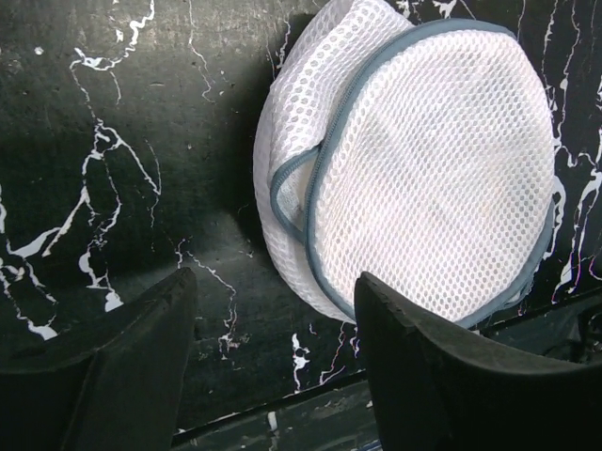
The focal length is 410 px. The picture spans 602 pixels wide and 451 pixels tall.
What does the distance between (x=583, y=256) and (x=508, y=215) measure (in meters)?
0.161

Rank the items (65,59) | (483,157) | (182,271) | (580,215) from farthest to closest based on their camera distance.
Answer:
(580,215) → (483,157) → (65,59) → (182,271)

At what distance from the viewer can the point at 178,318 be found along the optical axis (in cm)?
12.2

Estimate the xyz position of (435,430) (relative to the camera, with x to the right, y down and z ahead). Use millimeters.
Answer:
(24, 37, 74)

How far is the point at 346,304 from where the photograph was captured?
192 millimetres

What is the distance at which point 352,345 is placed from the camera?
26.8 centimetres

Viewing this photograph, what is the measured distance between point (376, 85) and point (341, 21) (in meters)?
0.029

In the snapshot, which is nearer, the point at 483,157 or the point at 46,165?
the point at 46,165

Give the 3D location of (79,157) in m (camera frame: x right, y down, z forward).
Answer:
(-0.097, -0.030, 0.172)

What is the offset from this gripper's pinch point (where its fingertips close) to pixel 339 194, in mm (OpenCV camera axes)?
(26, -32, 27)

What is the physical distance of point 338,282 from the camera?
7.29 inches

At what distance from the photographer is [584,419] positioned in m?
0.043

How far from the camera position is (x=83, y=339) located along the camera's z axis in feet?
0.264

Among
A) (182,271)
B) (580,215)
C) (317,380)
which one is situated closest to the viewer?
(182,271)

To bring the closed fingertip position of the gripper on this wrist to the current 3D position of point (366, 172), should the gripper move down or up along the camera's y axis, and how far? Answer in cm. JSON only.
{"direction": "up", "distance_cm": 4.4}

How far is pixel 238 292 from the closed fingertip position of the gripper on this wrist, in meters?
0.080

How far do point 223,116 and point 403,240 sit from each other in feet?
0.364

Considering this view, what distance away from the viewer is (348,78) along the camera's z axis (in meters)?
0.164

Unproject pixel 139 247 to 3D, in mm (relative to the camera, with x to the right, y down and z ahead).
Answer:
(-79, 11, 194)

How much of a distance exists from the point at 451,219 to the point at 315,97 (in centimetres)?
11.7

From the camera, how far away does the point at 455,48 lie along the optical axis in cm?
18.6

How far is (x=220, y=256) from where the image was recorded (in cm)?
21.3

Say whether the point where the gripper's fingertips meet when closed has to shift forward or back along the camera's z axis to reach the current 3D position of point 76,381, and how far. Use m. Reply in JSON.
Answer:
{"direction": "back", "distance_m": 0.088}

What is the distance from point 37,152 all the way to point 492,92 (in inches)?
8.45

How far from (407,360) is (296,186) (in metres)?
0.093

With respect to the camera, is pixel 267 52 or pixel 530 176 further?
pixel 530 176

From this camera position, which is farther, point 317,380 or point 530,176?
point 317,380
